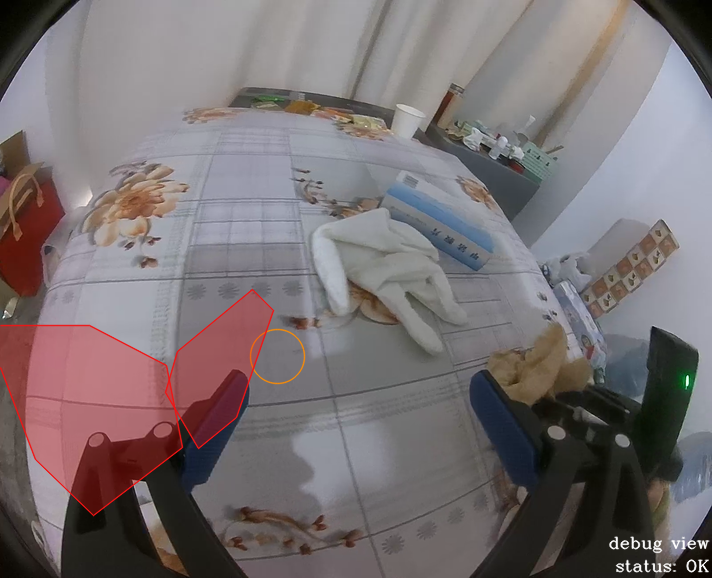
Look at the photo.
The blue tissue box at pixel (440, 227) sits 27 cm from the camera.
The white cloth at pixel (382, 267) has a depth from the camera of 22 cm.
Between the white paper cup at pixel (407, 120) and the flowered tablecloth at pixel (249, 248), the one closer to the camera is the flowered tablecloth.
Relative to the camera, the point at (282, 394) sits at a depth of 16 cm.
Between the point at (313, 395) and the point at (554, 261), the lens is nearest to the point at (313, 395).
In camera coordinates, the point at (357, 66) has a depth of 64 cm.
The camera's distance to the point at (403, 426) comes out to 17 cm.
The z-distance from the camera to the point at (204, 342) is 16 cm.
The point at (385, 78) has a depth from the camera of 69 cm.
